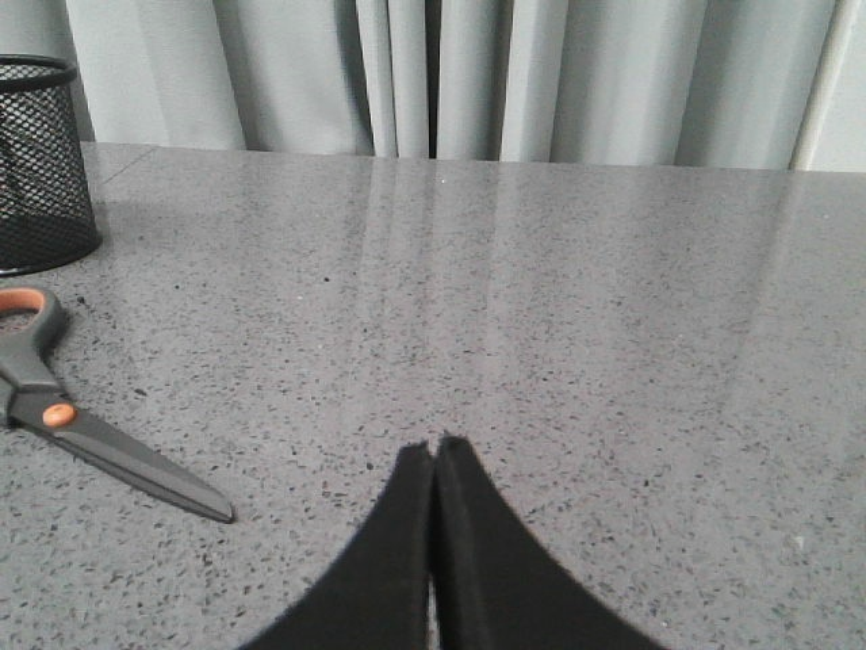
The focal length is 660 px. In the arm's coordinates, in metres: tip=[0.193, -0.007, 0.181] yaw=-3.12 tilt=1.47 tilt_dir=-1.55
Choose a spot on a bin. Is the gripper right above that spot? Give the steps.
Bin: pixel (41, 163)
Spot straight below the gripper: below the picture
Gap right in the picture ≈ -0.198 m
Gap up in the picture ≈ 0.250 m
Picture right, in the arm's axes = (cos(yaw), sin(yaw)) = (cos(-3.12), sin(-3.12)) = (-1.000, -0.022)
Picture up, in the arm's axes = (-sin(yaw), cos(yaw)) = (0.022, -1.000)
Move = gap right · picture right + gap up · picture up = -0.198 · (-1.000, -0.022) + 0.250 · (0.022, -1.000) = (0.204, -0.246) m
Goal = tip + move = (0.193, -0.007) + (0.204, -0.246) = (0.397, -0.253) m
Length of the move = √(0.204² + (-0.246)²) = 0.320 m
Lined up (within 0.02 m)? 0.320 ≥ 0.02, so no
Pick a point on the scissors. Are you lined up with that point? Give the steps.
Scissors: pixel (95, 439)
Spot straight below the gripper: below the picture
Gap right in the picture ≈ -0.116 m
Gap up in the picture ≈ 0.097 m
Picture right, in the arm's axes = (cos(yaw), sin(yaw)) = (cos(-3.12), sin(-3.12)) = (-1.000, -0.022)
Picture up, in the arm's axes = (-sin(yaw), cos(yaw)) = (0.022, -1.000)
Move = gap right · picture right + gap up · picture up = -0.116 · (-1.000, -0.022) + 0.097 · (0.022, -1.000) = (0.118, -0.094) m
Goal = tip + move = (0.193, -0.007) + (0.118, -0.094) = (0.311, -0.101) m
Length of the move = √(0.118² + (-0.094)²) = 0.151 m
Lined up (within 0.02 m)? 0.151 ≥ 0.02, so no
